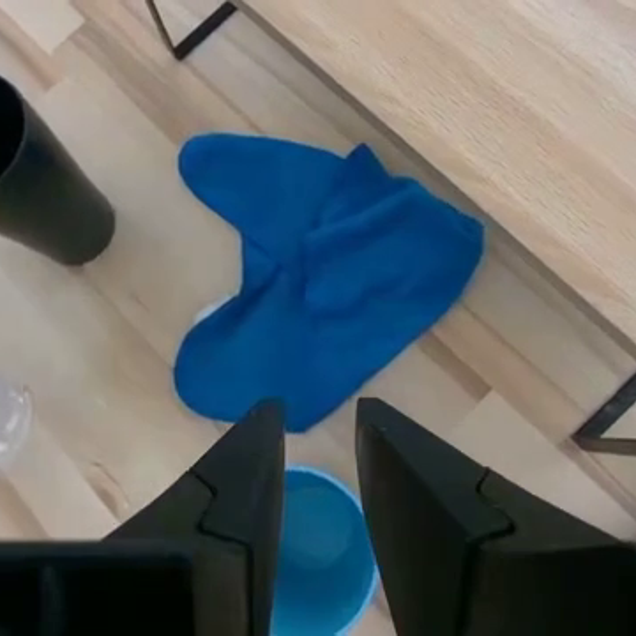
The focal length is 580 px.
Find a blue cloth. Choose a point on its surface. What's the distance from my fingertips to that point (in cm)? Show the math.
Where the fingertips would meet: at (330, 420), depth ≈ 10.9 cm
Blue cloth: at (361, 249), depth ≈ 36.3 cm
Forward = object depth - fingertip depth = 36.3 - 10.9 = 25.4 cm
Right of the fingertips ≈ 4.4 cm
Down from the fingertips ≈ -6.4 cm
Straight-line distance = sqrt(forward^2 + right^2 + down^2) = sqrt(25.4^2 + 4.4^2 + (-6.4)^2) = 26.6 cm
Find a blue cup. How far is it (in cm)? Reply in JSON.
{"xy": [325, 559], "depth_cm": 34.1}
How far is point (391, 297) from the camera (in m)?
0.363
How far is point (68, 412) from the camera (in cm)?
38.8
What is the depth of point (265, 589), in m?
0.080
